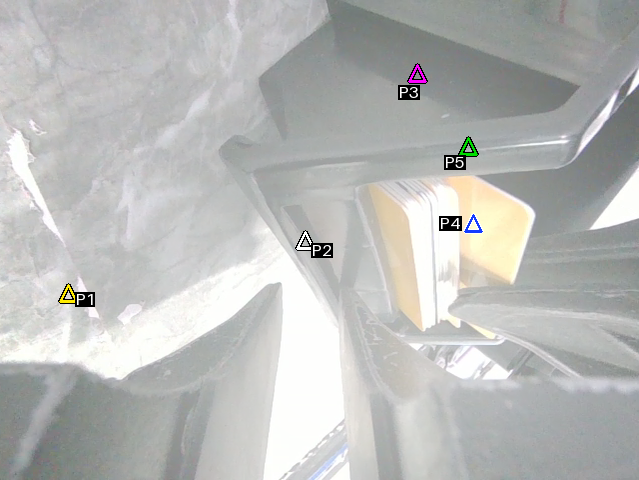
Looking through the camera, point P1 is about 11.2 cm away.
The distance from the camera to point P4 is 10.6 cm.
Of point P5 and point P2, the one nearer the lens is point P5.
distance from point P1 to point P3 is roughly 10.3 cm
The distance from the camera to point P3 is 9.7 cm.
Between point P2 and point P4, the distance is 4.3 cm.
